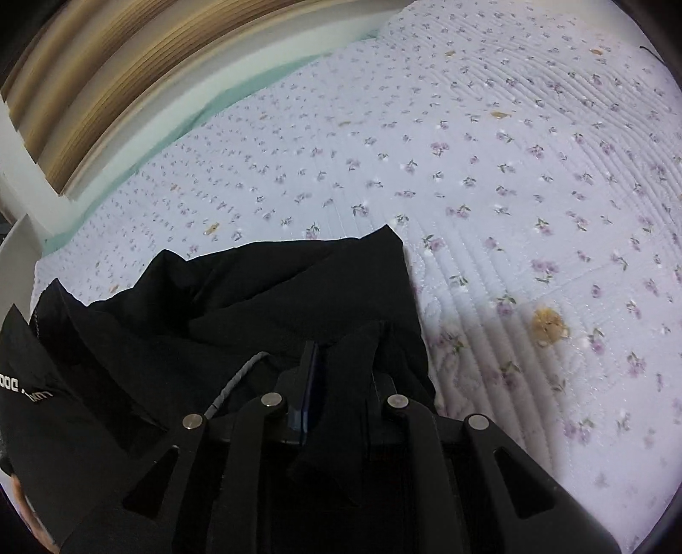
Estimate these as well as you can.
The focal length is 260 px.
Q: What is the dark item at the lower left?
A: A piece of black fabric, likely clothing
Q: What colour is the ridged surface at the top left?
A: Tan or beige
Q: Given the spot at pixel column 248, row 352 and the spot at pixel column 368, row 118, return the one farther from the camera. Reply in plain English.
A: The spot at pixel column 368, row 118 sits farther back.
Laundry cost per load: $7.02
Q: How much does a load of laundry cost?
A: $7.02
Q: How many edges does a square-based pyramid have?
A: A square-based pyramid has eight edges.
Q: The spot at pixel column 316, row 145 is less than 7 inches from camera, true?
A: no
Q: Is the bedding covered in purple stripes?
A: No, it has small purple flowers
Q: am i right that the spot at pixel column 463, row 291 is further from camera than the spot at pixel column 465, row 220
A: no
